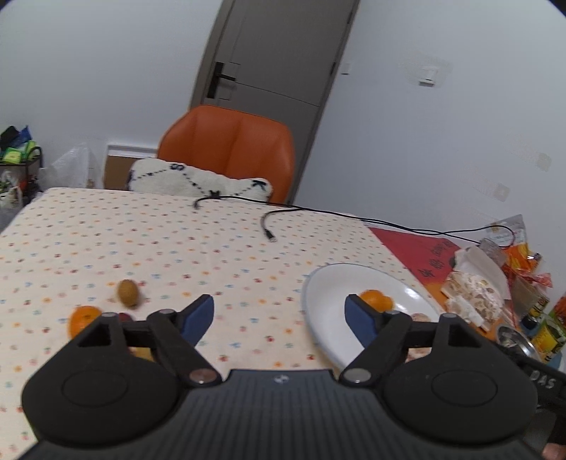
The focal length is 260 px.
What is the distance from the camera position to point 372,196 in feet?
4.098

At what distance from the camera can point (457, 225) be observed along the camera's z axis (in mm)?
818

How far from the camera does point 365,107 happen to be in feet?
4.263

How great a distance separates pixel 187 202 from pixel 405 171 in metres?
0.967

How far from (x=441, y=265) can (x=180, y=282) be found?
0.602m

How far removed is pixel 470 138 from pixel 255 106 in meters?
1.254

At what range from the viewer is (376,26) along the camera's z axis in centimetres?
115.7

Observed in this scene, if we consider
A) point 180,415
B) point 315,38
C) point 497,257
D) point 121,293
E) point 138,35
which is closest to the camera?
point 180,415

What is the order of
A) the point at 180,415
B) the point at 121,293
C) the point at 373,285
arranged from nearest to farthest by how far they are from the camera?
1. the point at 180,415
2. the point at 121,293
3. the point at 373,285

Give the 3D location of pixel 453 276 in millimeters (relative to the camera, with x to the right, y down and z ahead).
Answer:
(334, 77, 430)

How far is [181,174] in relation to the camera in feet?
2.500

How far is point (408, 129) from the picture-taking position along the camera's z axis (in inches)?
40.75

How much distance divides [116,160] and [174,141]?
812mm

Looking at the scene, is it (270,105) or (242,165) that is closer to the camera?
(242,165)

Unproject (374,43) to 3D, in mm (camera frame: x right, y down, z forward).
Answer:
(560, -1160, 1192)

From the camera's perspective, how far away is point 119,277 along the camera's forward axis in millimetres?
257

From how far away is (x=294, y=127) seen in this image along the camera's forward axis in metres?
1.690

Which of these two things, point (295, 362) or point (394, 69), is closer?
point (295, 362)

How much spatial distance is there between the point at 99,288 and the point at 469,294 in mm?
577

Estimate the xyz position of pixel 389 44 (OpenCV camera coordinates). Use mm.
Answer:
(604, -1072, 1088)

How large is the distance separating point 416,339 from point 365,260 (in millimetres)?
396

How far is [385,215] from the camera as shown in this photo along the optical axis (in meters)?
1.170

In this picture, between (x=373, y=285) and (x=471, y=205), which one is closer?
(x=373, y=285)
